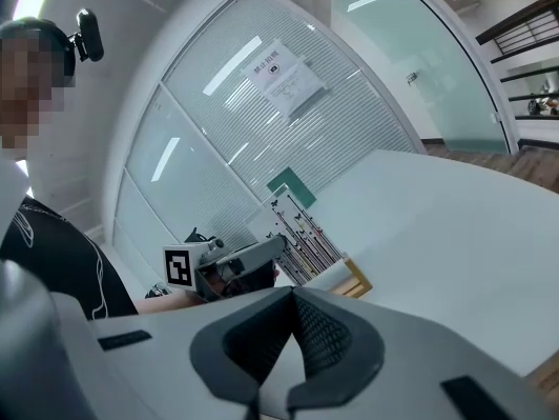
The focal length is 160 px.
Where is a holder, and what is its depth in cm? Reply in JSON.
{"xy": [353, 280], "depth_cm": 22.9}
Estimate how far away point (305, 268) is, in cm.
23.6
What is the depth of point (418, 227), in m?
0.231
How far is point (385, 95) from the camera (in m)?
0.761
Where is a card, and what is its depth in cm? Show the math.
Position in the image: (304, 236)
Edge pixels: (266, 204), (320, 273)
Size in the image = sqrt((320 - 266)^2 + (273 - 204)^2) = 88 px
Physical size: about 13.7 cm
Distance from the camera = focal length * physical size / size in the image = 160 * 13.7 / 88 = 24.9 cm
